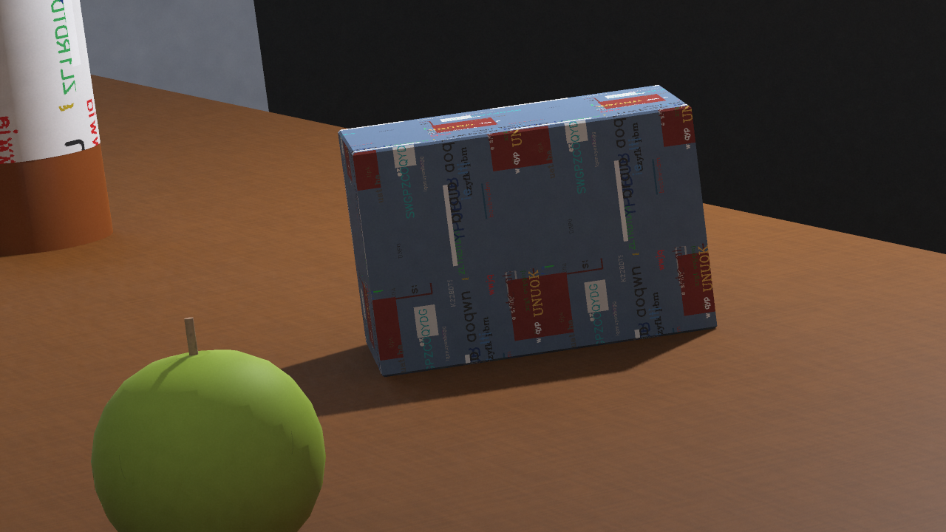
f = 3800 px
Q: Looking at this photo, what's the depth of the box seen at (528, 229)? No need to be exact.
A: Roughly 1.3 metres
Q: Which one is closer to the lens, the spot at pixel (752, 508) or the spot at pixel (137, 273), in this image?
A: The spot at pixel (752, 508)
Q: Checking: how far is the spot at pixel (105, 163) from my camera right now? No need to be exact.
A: Roughly 1.9 metres
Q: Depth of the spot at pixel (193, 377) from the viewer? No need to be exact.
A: Roughly 1.0 metres
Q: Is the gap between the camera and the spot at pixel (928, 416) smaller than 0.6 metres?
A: No
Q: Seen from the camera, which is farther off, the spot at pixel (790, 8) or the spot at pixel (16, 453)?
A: The spot at pixel (790, 8)
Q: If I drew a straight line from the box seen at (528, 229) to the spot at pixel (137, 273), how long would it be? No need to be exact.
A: Roughly 0.3 metres
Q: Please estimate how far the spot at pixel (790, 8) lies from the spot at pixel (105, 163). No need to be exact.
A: Roughly 0.4 metres
